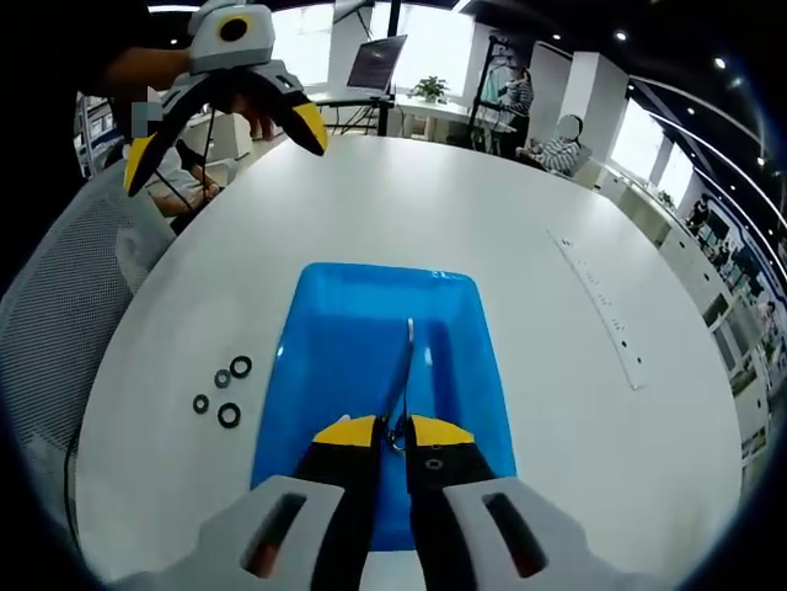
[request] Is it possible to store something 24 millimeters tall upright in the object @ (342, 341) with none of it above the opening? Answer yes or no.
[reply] yes
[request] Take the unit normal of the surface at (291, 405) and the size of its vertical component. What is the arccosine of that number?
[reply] 86°
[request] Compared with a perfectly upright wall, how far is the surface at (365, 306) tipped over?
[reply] 8°
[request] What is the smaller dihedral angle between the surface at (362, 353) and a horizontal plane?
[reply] 1°
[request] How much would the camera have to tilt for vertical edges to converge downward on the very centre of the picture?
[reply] 43°
